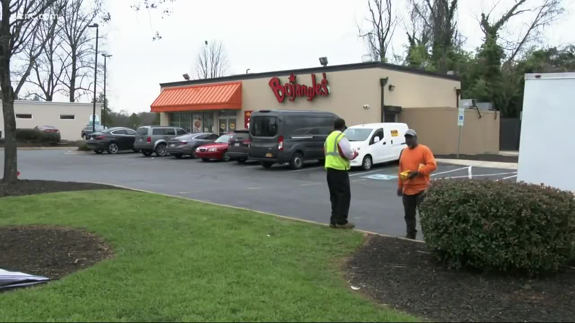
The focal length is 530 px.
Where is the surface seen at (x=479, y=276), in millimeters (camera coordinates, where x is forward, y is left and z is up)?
(5711, -2055, -1228)

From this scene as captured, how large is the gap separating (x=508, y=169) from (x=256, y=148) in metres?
9.94

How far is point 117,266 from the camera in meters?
5.80

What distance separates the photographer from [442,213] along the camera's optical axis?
5.84m

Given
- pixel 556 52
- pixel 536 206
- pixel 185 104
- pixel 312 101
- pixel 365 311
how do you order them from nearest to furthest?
pixel 365 311 < pixel 536 206 < pixel 312 101 < pixel 185 104 < pixel 556 52

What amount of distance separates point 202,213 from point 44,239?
8.37 ft

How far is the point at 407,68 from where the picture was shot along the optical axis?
27578 millimetres

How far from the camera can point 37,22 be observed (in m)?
12.4

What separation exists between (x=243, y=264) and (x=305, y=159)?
51.0ft

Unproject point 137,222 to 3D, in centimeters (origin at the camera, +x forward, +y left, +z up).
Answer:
(809, 227, -93)

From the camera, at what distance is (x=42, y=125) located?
49.5 meters

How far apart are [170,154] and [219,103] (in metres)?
5.30

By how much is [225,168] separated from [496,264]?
54.4 feet

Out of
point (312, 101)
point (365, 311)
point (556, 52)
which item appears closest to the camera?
point (365, 311)

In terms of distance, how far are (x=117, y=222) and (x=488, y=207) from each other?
5358mm

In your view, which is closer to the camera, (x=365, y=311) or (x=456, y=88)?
(x=365, y=311)

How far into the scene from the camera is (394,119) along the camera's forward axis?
26938 millimetres

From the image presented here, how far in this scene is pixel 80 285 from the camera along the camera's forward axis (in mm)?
5219

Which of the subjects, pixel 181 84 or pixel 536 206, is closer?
pixel 536 206

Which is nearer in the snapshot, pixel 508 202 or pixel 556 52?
pixel 508 202

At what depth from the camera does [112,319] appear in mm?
4379

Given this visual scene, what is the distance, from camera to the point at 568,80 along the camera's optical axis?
730cm

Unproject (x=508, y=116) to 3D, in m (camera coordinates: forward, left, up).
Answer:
(36.84, -15.27, 3.12)
